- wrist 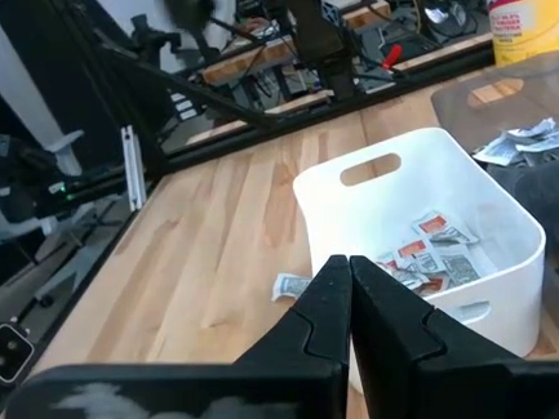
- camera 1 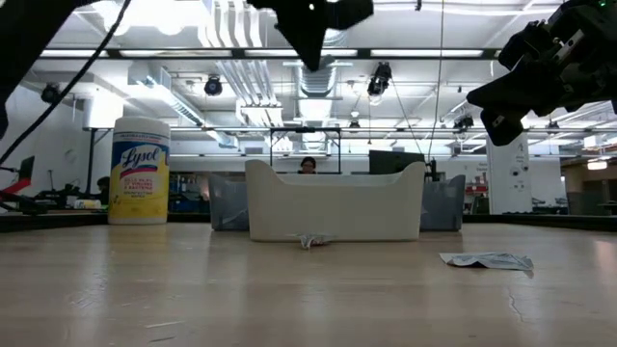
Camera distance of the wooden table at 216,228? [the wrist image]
53 cm
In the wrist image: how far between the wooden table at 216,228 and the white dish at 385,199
23 cm
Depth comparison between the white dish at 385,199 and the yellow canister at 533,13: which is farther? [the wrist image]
the yellow canister
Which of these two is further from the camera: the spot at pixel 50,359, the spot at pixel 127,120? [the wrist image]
the spot at pixel 127,120
